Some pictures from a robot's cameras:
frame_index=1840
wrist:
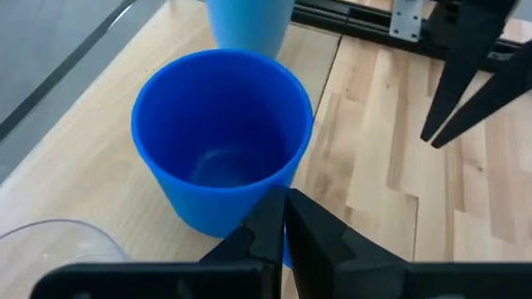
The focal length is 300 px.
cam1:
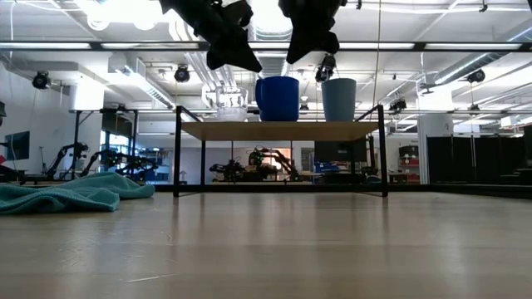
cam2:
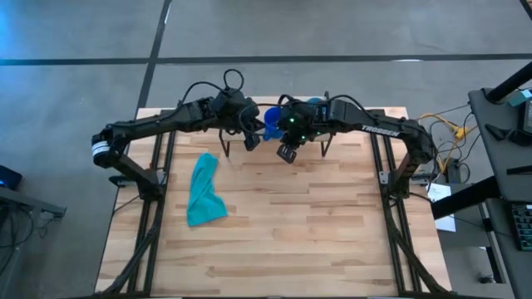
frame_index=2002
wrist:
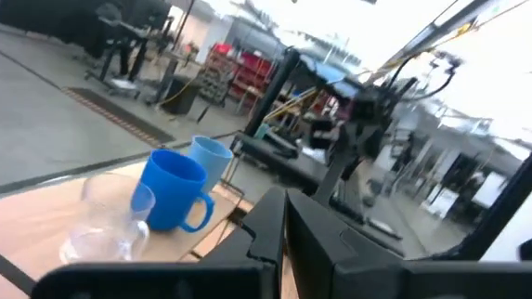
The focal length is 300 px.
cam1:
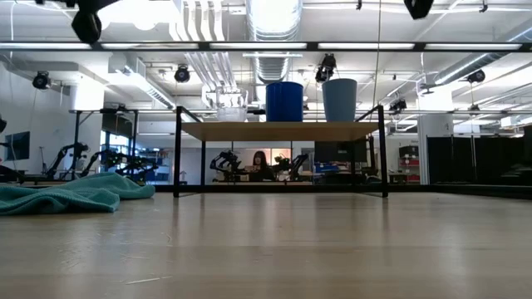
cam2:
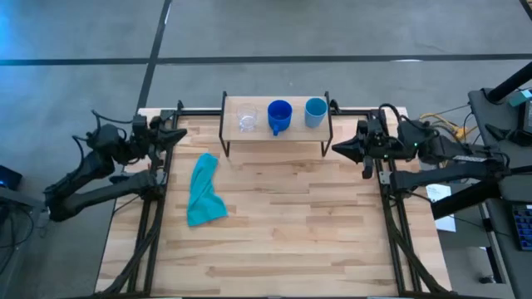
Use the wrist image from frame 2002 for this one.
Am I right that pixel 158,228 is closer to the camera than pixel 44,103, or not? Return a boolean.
True
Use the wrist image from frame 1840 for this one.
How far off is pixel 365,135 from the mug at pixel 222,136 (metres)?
My estimate is 0.282 m.
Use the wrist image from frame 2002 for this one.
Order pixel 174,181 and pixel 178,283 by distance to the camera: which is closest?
Going with pixel 178,283.
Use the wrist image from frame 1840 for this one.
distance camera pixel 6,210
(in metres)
Roughly 0.197 m.
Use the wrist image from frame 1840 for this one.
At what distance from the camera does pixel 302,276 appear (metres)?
0.081 m or so.
